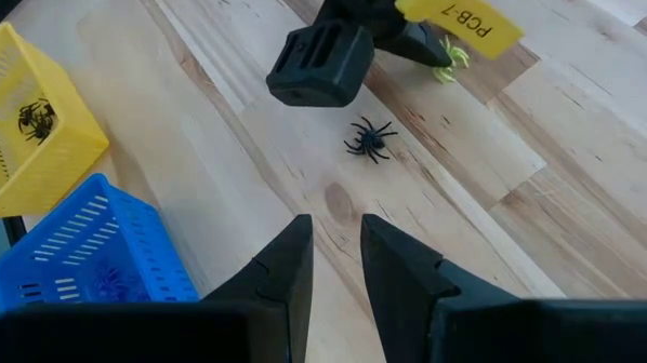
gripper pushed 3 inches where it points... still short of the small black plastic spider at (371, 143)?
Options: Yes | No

Yes

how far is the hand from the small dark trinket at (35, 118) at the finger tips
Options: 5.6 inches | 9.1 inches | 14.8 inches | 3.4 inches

14.8 inches

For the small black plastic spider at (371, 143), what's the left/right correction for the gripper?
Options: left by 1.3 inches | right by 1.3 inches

right by 1.3 inches

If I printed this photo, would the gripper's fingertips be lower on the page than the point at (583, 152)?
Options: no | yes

yes

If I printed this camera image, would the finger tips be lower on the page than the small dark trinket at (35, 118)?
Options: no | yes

yes

